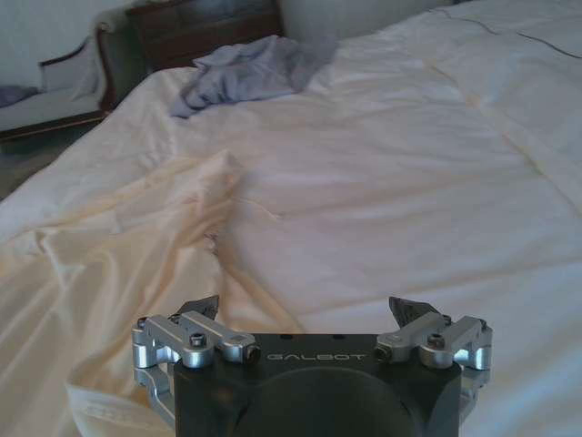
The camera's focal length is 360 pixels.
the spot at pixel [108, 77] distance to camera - 2.747 m
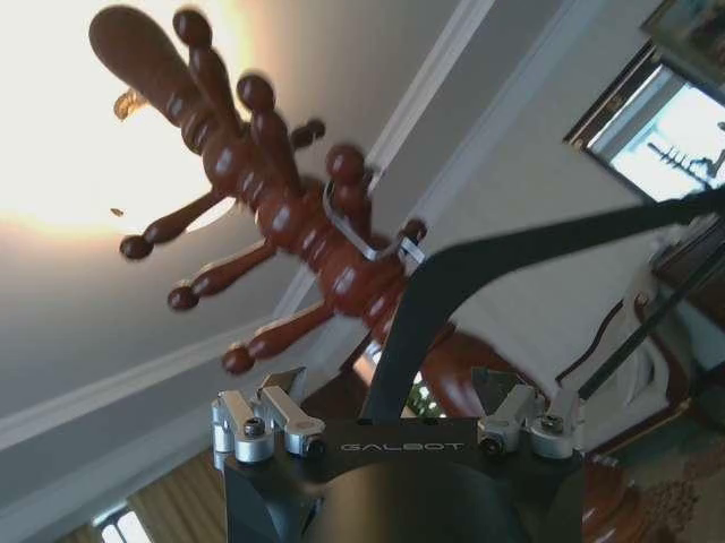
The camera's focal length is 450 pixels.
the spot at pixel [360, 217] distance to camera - 0.311 m
